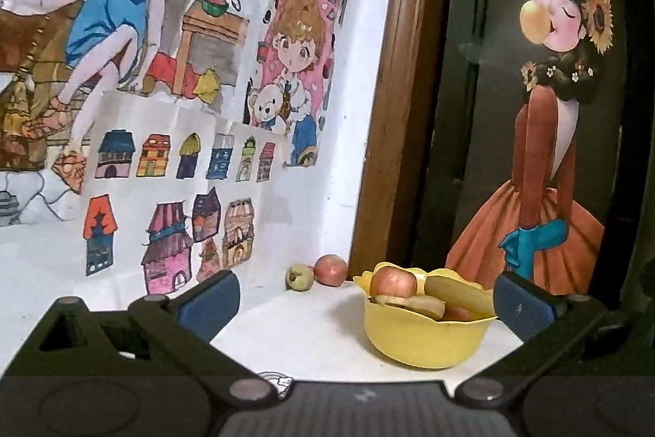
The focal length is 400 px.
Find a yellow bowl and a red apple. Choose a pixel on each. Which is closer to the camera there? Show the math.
Yellow bowl: at (425, 334), depth ~ 45.9 cm
Red apple: at (393, 282), depth ~ 55.4 cm
Compare the depths: 45.9 < 55.4
Closer to the camera: yellow bowl
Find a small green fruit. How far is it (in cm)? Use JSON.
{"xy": [298, 278], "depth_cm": 70.9}
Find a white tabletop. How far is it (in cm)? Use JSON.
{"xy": [305, 334], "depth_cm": 55.6}
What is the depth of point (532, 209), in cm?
110.4
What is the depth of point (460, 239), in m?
1.063
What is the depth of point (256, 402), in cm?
5.5
